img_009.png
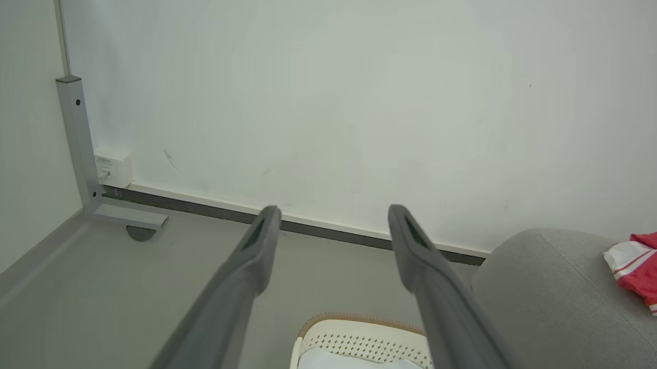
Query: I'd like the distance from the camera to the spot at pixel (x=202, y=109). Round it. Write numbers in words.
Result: Sixty-eight centimetres
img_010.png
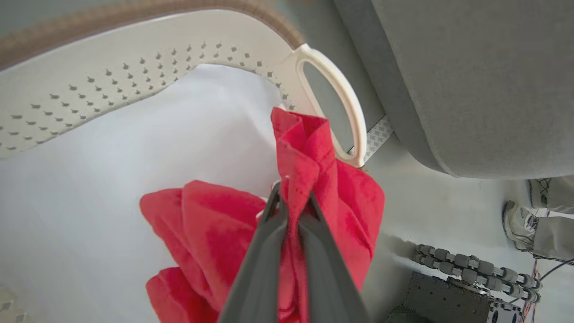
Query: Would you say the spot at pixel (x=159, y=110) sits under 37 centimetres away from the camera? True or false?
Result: True
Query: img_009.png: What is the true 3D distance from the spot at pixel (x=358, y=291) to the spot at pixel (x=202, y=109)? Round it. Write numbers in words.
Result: Sixty-four centimetres
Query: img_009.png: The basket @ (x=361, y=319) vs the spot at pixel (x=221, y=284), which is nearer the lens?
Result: The spot at pixel (x=221, y=284)
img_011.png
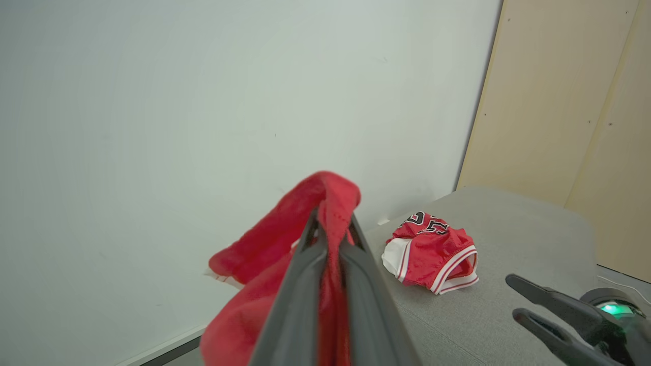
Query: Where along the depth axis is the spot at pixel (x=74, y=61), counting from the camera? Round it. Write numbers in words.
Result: Thirty-eight centimetres
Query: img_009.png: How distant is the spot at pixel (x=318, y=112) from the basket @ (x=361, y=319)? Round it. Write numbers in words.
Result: Forty-nine centimetres
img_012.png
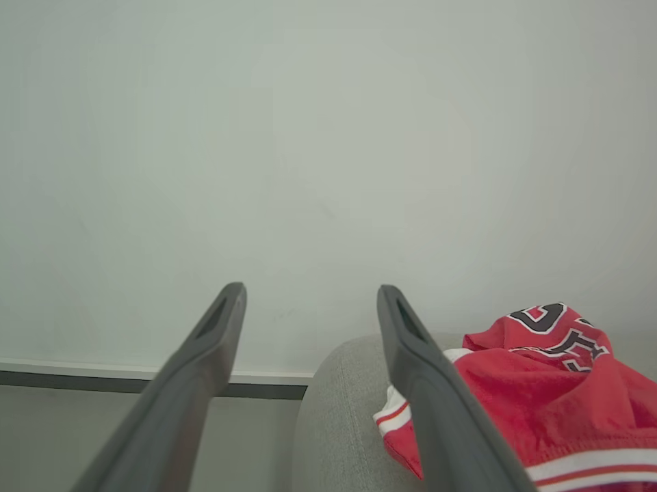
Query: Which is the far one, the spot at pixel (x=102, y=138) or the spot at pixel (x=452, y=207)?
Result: The spot at pixel (x=452, y=207)
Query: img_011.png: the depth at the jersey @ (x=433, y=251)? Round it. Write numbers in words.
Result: Fifty-one centimetres
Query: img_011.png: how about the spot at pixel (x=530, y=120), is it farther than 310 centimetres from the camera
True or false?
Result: False
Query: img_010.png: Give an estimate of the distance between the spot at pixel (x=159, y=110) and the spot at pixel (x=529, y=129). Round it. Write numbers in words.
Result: Forty-one centimetres
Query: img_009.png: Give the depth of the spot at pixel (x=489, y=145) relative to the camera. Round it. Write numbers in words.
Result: Seventy-four centimetres
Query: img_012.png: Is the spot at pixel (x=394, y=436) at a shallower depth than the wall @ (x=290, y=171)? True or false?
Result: True
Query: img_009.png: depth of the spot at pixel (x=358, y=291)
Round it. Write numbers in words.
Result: Seventy-three centimetres
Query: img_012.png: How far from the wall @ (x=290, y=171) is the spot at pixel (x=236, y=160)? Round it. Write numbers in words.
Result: Nine centimetres
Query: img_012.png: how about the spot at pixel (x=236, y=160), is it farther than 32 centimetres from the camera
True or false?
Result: True
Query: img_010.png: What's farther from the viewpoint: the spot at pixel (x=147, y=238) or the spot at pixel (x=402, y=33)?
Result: The spot at pixel (x=402, y=33)
